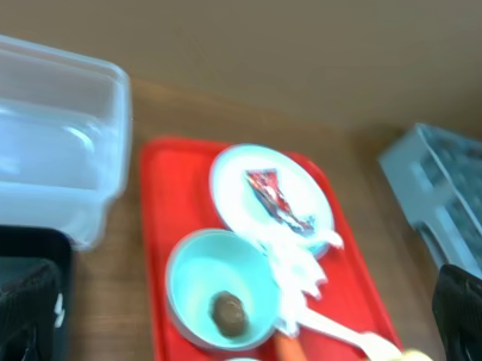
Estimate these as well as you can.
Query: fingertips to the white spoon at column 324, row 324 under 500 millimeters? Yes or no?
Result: Yes.
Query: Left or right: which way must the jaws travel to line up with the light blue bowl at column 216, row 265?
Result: Left.
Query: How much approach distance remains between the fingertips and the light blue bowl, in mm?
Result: 259 millimeters.
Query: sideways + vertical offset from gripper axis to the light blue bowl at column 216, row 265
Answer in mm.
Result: Left by 37 millimeters, down by 235 millimeters.
